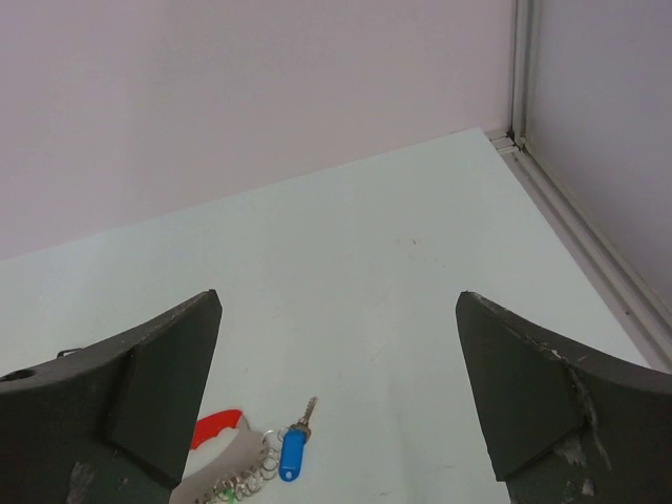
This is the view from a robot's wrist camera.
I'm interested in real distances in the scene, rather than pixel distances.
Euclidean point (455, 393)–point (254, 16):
537 millimeters.
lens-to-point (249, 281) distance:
583 millimeters.
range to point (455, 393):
408 millimeters.
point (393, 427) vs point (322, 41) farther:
Point (322, 41).
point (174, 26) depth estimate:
551 millimeters.
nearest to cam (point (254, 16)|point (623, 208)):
Point (623, 208).
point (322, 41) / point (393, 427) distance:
516 millimeters.
